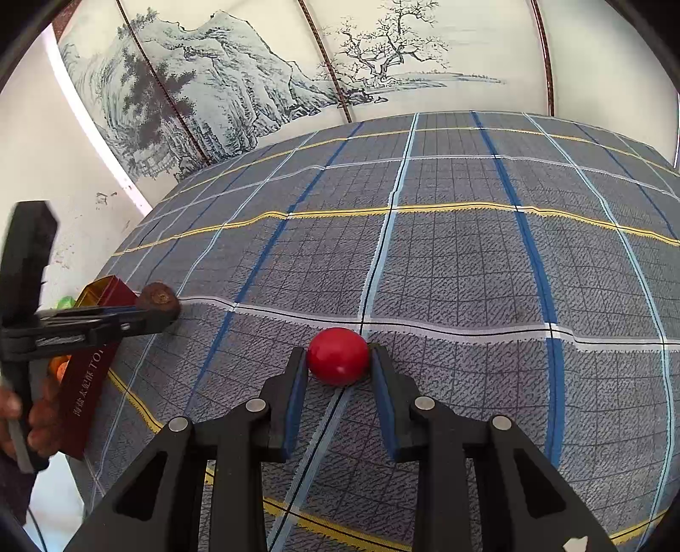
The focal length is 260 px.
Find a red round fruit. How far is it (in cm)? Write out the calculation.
Position in the image: (338, 356)
Edges: (338, 327), (338, 387)
Size in pixels = 387 - 327 = 60 px
True size: about 2.7 cm
Depth = focal length * true size / size in pixels = 260 * 2.7 / 60 = 11.7 cm
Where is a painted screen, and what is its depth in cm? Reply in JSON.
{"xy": [255, 85], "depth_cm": 49.8}
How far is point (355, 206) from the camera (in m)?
0.227
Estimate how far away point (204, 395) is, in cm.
14.5
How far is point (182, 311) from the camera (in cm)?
21.1
